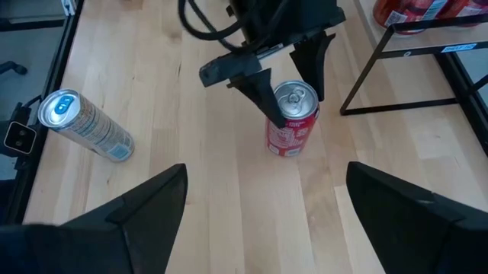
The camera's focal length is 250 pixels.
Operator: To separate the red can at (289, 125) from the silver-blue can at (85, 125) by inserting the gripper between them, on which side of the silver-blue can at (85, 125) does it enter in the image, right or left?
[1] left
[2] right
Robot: [2] right
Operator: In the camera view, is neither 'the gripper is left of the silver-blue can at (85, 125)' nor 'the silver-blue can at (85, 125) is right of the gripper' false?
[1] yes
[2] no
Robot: [2] no
